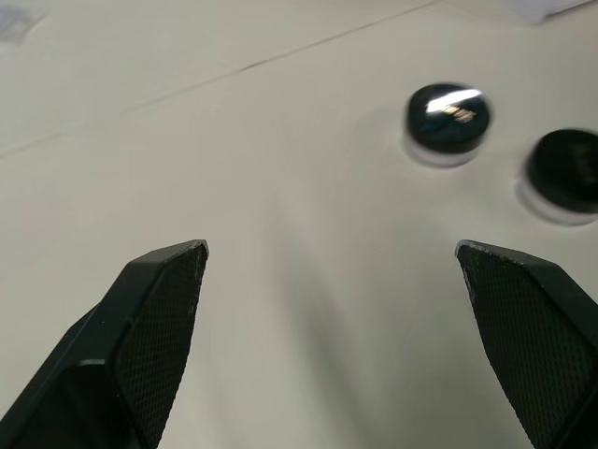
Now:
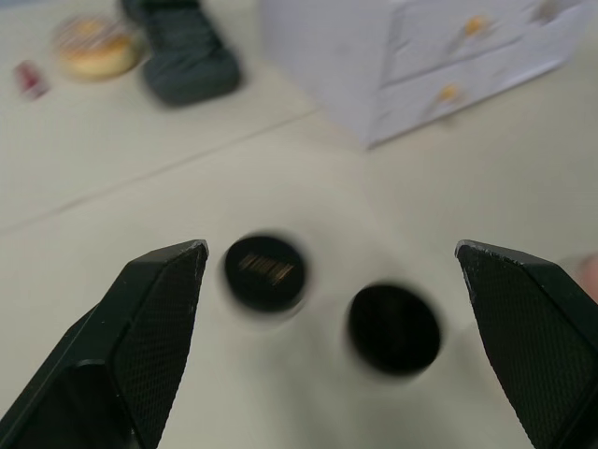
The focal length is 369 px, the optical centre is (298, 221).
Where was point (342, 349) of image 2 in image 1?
[514, 191]
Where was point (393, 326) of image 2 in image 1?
[580, 164]
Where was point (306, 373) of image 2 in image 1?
[481, 206]
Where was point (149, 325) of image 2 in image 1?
on the gripper
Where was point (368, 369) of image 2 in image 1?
[551, 199]
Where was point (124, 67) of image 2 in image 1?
out of view
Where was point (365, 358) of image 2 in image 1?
[551, 187]
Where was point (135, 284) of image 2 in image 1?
on the gripper
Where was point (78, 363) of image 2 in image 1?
on the gripper
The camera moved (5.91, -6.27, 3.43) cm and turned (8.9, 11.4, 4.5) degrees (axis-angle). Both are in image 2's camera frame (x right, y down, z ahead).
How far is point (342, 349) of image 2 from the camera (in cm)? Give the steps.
Match in image 1: (514, 191)
Lens distortion: small
Corrected for the turn = (514, 191) rotated by (-8.9, -11.4, -4.5) degrees = (424, 236)
Shift in y = 236 − 349 = -113 px
Pixels from centre = 236 − 221 = 15 px
Depth = (focal length × move down − pixels from centre × move ahead) ÷ shift = (369 × (-6.27) − 15 × 3.43) ÷ (-113) = (-2313.63 − 51.45) ÷ (-113) = -2365.08 ÷ (-113) = 20.9 cm
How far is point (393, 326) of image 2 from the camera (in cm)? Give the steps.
Match in image 1: (580, 164)
Lens distortion: small
Corrected for the turn = (580, 164) rotated by (-8.9, -11.4, -4.5) degrees = (473, 209)
Shift in y = 209 − 326 = -117 px
Pixels from centre = 209 − 221 = -12 px
Depth = (focal length × move down − pixels from centre × move ahead) ÷ shift = (369 × (-6.27) − (-12) × 3.43) ÷ (-117) = (-2313.63 − (-41.16)) ÷ (-117) = -2272.47 ÷ (-117) = 19.4 cm
